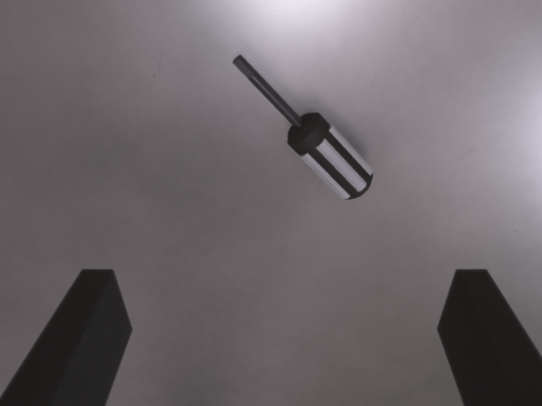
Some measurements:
the point at (289, 313) z-depth:
12 in.
camera distance difference the point at (114, 216) vs the screwdriver at (317, 143):
2 in.
depth order the point at (419, 223) vs the point at (380, 54) - farther:
The point at (419, 223).
the point at (522, 39) vs the point at (63, 123) farther:
The point at (63, 123).
sensor-to-point at (361, 387) distance:
14 in.
dist the point at (380, 54) to the screwdriver at (317, 143):
2 in.
Euclidean the point at (289, 313)–the point at (63, 123):
7 in.
